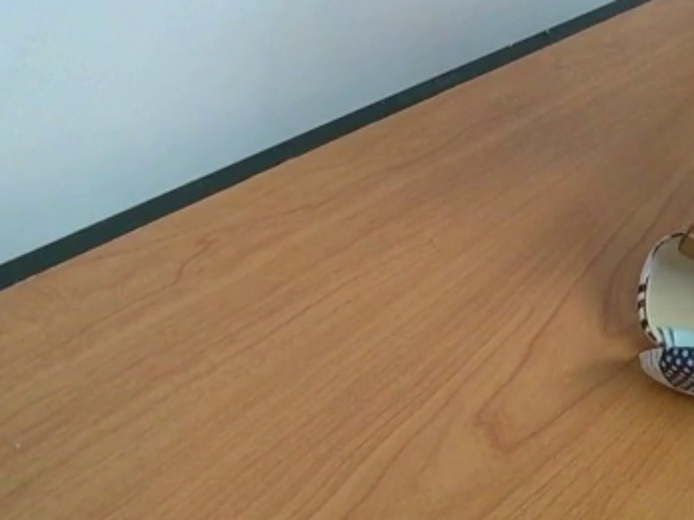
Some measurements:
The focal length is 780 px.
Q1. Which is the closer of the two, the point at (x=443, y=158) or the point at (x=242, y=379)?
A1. the point at (x=242, y=379)

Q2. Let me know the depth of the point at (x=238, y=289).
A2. approx. 37.5 cm

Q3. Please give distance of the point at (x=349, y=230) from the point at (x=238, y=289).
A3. approx. 7.1 cm

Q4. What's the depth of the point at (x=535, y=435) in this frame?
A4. approx. 32.3 cm

